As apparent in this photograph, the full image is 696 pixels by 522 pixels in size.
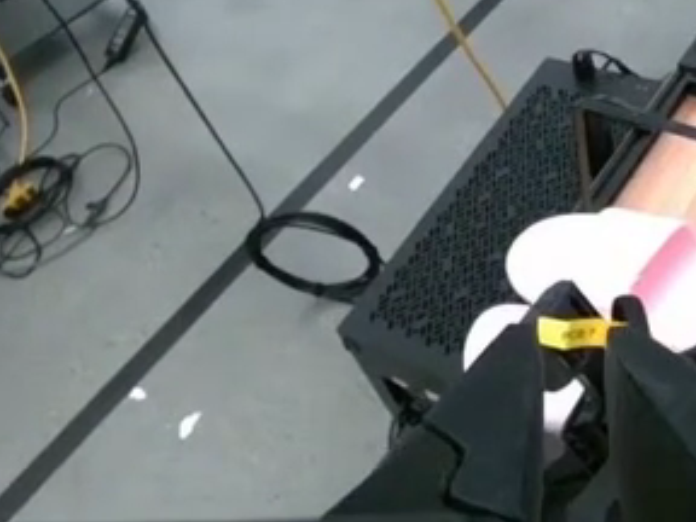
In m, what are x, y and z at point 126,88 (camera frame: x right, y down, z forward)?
(-0.719, -0.580, 2.760)

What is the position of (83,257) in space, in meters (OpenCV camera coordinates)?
(-0.693, -0.014, 2.277)

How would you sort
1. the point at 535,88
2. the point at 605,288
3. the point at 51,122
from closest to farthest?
1. the point at 605,288
2. the point at 535,88
3. the point at 51,122

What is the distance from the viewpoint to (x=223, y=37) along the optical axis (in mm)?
2799

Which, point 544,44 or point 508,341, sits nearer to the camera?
point 508,341

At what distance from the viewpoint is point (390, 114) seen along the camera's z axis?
7.423 ft

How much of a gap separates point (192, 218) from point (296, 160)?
320 millimetres

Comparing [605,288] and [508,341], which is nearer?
[508,341]

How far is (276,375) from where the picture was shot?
1806mm

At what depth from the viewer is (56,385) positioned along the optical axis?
2008mm

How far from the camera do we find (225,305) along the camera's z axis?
1.992 m

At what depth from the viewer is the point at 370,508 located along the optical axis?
6.2 cm

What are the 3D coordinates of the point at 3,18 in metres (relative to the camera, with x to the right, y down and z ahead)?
(-1.225, -0.887, 3.063)

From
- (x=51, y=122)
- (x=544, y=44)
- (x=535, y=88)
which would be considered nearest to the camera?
(x=535, y=88)

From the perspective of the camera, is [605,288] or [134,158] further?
[134,158]

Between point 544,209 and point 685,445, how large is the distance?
1.031 m

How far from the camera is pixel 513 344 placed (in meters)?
0.098

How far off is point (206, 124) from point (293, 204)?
1.669 ft

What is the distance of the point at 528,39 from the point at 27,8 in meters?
1.873

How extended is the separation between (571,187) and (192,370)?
111.0 cm

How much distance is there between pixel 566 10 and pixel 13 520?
6.395 feet

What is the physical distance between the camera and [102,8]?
10.160ft

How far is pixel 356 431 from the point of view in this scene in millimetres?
1645
